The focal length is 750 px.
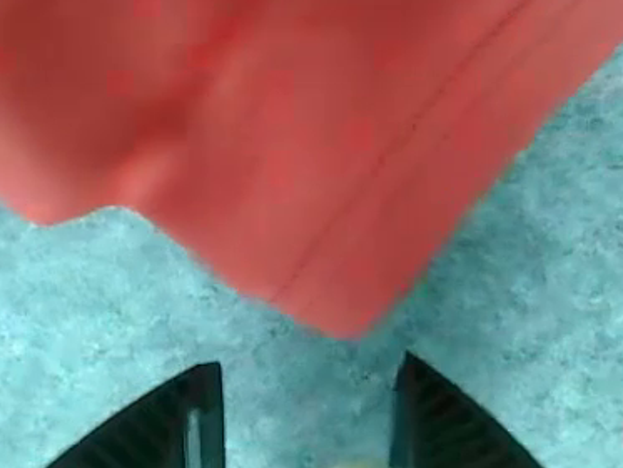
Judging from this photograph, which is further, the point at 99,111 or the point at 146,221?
the point at 146,221

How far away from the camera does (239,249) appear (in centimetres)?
14.7

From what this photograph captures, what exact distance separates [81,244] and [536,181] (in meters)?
0.095

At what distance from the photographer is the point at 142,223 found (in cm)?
15.1

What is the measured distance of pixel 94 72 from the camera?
12.3 centimetres

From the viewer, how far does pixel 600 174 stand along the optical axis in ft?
0.530

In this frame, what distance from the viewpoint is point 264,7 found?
12.6 centimetres

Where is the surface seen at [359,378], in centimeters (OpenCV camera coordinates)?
(1.2, 3.6, 18.6)

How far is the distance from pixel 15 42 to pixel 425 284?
10.0cm

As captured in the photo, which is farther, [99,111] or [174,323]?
[174,323]

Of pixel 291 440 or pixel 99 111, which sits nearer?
pixel 99 111

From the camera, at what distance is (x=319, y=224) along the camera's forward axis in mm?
145

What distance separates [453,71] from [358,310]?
0.053 m

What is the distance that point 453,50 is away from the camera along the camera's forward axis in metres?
0.133

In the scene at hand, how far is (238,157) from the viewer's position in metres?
0.137

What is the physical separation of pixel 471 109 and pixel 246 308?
0.065 meters

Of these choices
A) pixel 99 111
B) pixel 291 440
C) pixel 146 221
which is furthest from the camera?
pixel 291 440

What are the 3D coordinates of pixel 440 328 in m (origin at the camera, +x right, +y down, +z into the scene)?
(0.030, 0.022, 0.180)

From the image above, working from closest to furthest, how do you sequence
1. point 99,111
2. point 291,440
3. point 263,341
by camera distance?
1. point 99,111
2. point 263,341
3. point 291,440

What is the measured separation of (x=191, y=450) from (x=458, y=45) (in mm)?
82

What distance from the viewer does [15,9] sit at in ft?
0.375

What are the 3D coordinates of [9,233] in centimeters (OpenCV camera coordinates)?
(-6.0, 0.0, 14.7)
